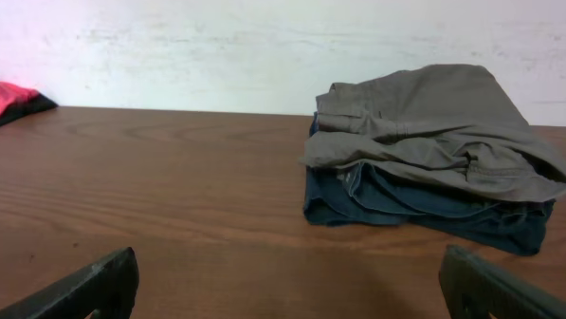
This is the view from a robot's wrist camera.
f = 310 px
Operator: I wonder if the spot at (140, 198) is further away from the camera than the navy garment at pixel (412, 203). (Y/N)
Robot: Y.
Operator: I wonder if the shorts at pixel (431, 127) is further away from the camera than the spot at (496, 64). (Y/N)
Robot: N.
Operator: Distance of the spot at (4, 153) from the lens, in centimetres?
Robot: 48.5 centimetres.
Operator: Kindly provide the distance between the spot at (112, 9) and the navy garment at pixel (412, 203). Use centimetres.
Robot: 57.7 centimetres.
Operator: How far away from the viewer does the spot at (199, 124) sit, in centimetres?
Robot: 58.0 centimetres.
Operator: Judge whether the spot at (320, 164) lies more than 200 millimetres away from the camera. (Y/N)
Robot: Y.
